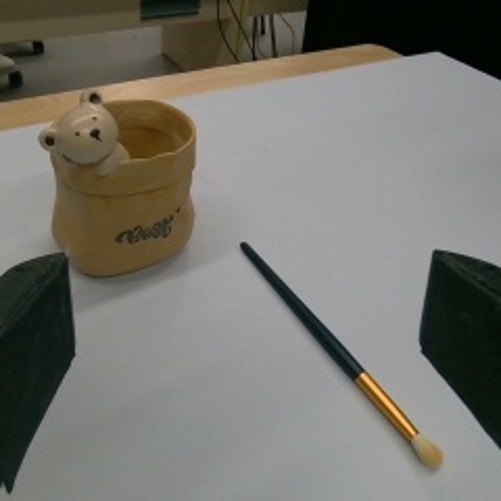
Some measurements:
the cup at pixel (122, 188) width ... 2.8 in
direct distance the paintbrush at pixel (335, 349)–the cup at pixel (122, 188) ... 5.4 in
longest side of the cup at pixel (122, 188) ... 3.9 in
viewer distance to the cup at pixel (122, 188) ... 8.9 in
